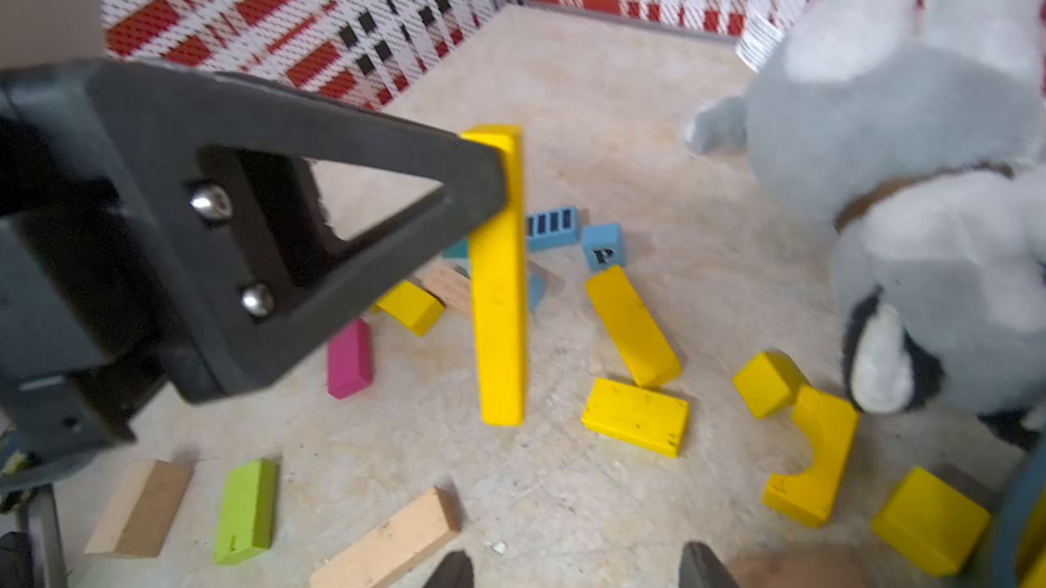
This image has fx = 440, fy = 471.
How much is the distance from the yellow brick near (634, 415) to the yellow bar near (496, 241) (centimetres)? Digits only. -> 16.5
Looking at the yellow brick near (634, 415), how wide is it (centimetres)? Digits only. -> 3.2
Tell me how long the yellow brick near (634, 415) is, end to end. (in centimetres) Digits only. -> 6.0
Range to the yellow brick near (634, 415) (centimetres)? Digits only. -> 26.5
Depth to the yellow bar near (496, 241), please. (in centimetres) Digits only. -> 12.8
